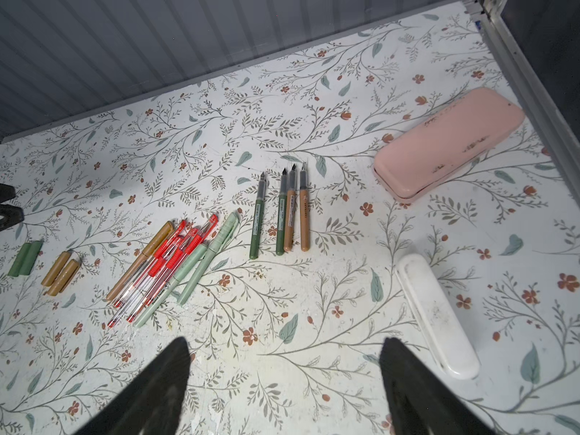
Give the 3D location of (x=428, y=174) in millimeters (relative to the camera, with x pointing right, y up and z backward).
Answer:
(159, 47, -280)

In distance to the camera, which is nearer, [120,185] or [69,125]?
[120,185]

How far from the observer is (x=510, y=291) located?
0.247 meters

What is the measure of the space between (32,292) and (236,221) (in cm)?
38.7

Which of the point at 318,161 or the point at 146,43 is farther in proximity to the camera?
the point at 146,43

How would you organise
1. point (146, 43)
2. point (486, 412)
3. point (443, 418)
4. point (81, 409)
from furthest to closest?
point (146, 43)
point (81, 409)
point (486, 412)
point (443, 418)

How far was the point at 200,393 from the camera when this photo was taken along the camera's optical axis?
0.291 m

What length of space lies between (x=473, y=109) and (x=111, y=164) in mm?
607

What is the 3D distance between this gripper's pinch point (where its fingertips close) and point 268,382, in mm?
221

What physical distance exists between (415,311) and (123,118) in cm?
63.3

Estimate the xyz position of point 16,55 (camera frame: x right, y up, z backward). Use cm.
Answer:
(-55.3, 30.5, -48.1)

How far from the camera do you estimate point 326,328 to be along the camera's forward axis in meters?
0.280

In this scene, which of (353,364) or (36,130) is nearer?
(353,364)

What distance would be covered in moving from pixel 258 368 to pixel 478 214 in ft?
0.992

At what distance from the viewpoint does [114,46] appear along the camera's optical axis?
1.550ft

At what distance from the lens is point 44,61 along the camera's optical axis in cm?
49.5

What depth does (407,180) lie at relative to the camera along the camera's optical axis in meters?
0.284

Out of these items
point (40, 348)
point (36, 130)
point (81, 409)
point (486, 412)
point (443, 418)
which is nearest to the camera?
point (443, 418)

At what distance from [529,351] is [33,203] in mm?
814

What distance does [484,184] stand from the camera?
0.288 m

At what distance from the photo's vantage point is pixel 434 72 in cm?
36.1

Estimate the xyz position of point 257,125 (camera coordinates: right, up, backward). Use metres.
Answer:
(-0.056, 0.148, -0.418)

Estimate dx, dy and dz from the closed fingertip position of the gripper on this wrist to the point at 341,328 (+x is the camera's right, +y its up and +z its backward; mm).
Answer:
(57, -67, -180)

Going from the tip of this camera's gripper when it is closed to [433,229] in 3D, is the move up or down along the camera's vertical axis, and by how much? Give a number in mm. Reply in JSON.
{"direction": "up", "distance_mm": 36}

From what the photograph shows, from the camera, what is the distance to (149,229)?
0.399 metres

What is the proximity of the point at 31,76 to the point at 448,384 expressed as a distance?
0.830 metres

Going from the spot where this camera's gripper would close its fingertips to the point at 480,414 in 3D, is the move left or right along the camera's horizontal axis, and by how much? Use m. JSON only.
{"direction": "right", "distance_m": 0.047}
